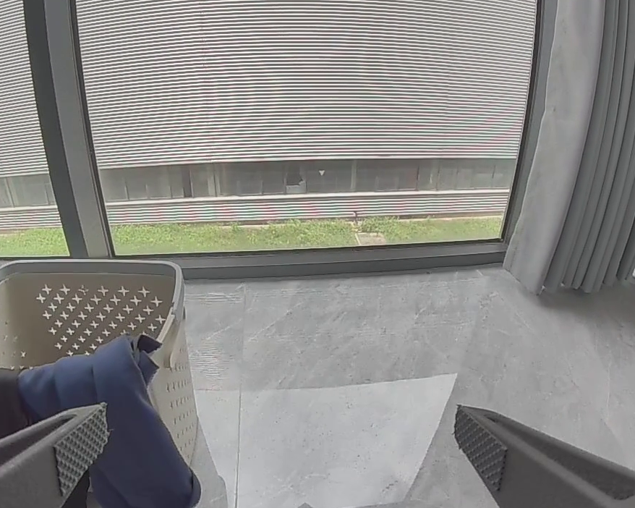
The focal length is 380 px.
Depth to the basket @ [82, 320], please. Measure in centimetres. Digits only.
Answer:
63.5
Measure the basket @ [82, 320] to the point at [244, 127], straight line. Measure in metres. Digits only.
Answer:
0.699
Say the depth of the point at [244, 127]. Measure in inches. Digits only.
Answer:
41.5
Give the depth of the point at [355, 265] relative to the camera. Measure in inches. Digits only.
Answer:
49.4
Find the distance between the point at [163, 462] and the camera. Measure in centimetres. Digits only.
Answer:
39.7
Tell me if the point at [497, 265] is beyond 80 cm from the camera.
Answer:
yes
